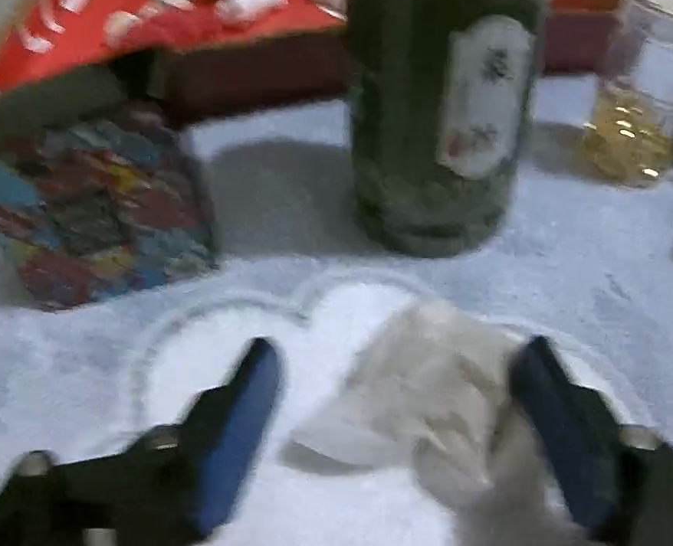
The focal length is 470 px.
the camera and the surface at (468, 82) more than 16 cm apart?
no
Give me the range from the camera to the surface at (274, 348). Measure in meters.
About 0.113 m from the camera.
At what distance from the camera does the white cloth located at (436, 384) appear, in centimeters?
Roughly 10.4 cm from the viewpoint.
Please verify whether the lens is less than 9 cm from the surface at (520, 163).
no
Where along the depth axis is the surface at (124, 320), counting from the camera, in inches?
The camera is 5.5 in from the surface at (124, 320).
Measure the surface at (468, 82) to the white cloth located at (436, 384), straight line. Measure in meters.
That's roughly 0.072 m.
